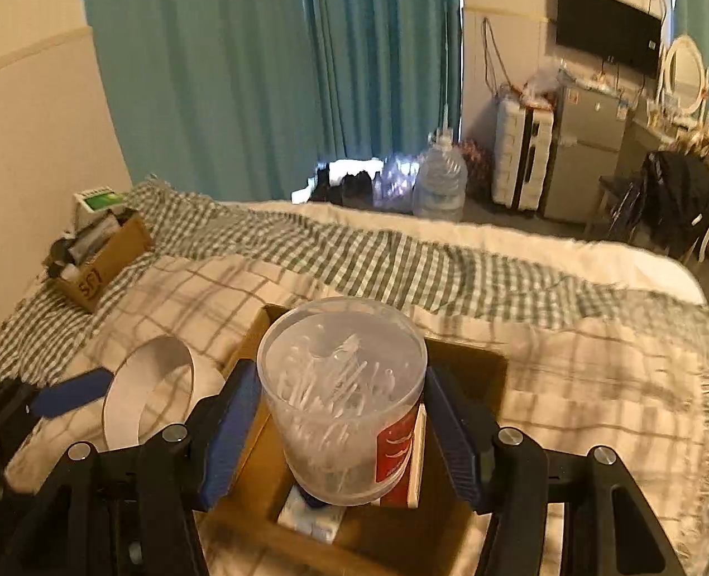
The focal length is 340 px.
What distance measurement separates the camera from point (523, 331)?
1.136ft

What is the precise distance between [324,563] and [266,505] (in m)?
0.125

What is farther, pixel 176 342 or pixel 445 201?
pixel 445 201

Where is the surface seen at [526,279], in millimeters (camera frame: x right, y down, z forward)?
(244, -11, 448)

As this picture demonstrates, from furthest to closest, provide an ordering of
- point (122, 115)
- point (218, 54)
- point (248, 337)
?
point (218, 54)
point (122, 115)
point (248, 337)

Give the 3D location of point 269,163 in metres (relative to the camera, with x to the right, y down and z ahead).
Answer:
(-0.433, -0.633, 1.642)

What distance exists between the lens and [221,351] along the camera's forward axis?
35.4 centimetres

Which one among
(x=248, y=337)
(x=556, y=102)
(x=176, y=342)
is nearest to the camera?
(x=176, y=342)

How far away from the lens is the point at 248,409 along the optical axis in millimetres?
102

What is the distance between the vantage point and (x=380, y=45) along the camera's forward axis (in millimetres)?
1747

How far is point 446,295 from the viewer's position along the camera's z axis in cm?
44.7

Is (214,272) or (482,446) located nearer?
(482,446)

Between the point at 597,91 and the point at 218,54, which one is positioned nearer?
the point at 218,54

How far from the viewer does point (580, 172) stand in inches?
60.15

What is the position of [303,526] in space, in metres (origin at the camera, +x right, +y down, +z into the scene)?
(-0.043, 0.211, 0.249)

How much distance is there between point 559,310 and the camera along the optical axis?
0.383m

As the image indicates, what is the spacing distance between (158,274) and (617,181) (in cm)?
176.1

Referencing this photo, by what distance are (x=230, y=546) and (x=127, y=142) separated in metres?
1.011

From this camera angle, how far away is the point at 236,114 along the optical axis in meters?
1.285

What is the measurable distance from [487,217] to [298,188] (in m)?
1.127

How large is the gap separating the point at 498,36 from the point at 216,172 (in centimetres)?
175.4

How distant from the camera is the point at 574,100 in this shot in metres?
1.308

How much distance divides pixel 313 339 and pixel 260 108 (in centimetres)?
165.5
